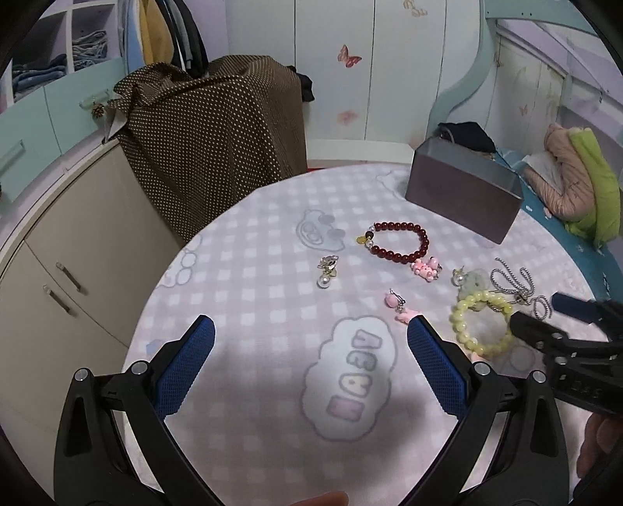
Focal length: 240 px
<question>Let me know the depth of point (257, 153). (Unit: centimetres)</question>
<answer>56.2</answer>
<question>Find the distance between point (493, 347) and the camera. (Unit: centimetres)</question>
<answer>14.3</answer>
<question>Which of point (254, 311) and point (441, 396) is the camera farther from?</question>
<answer>point (254, 311)</answer>
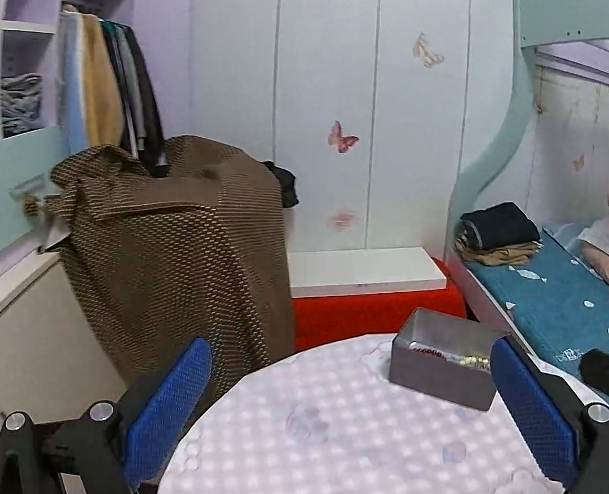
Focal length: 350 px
<question>Let me know the depth of point (499, 111). (Unit: centimetres)</question>
<answer>128.6</answer>
<question>Find the distance between point (140, 421) and the camera. (Unit: centimetres)</question>
<answer>7.3</answer>
<question>Which of point (562, 438) and point (172, 78) is the camera farther from?</question>
<answer>point (172, 78)</answer>
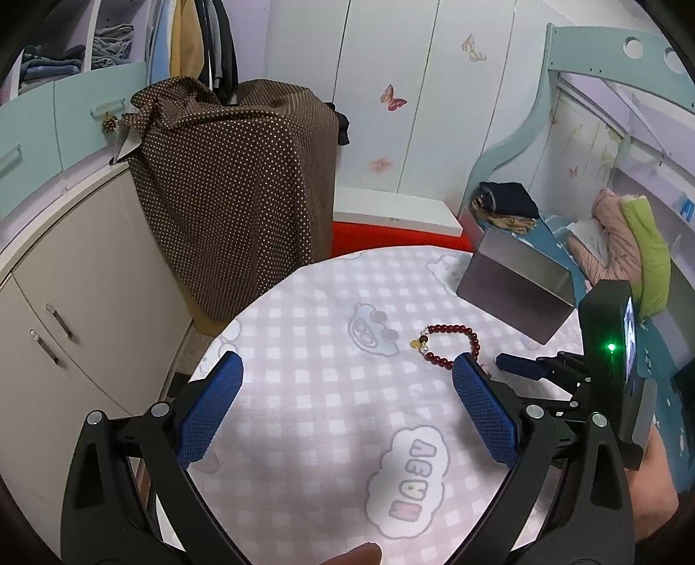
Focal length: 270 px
<question>Let me know the depth of point (428, 495). (Unit: centimetres)</question>
<answer>14.2</answer>
<question>Find the distance between point (445, 188) and the camera. (Unit: centimetres)</question>
<answer>132.3</answer>
<question>Which of point (419, 301) and point (230, 306) is the camera farther from?</question>
<answer>point (230, 306)</answer>
